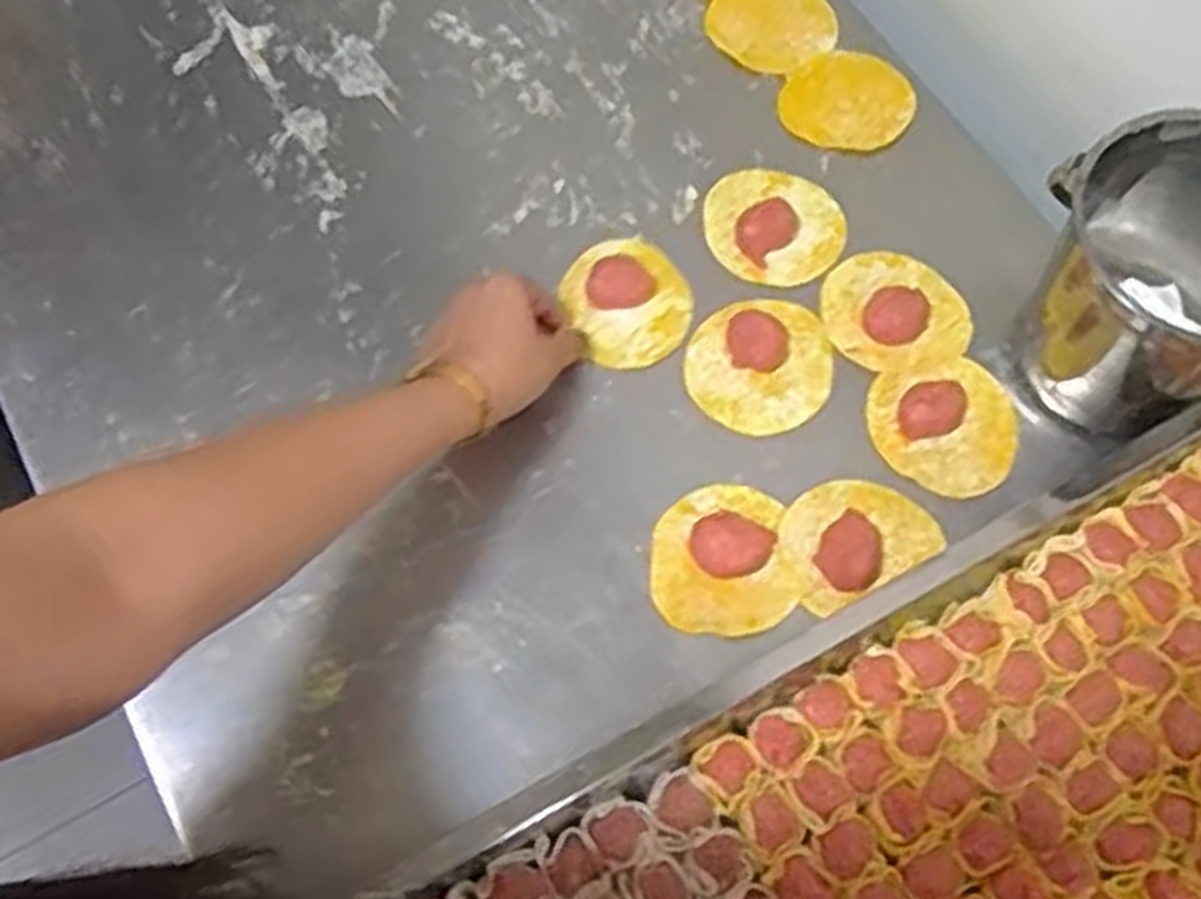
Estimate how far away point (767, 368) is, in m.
0.65
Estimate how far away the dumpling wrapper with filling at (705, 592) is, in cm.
60.4
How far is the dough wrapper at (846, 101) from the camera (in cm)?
73.2
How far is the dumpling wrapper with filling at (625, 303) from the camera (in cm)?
65.2
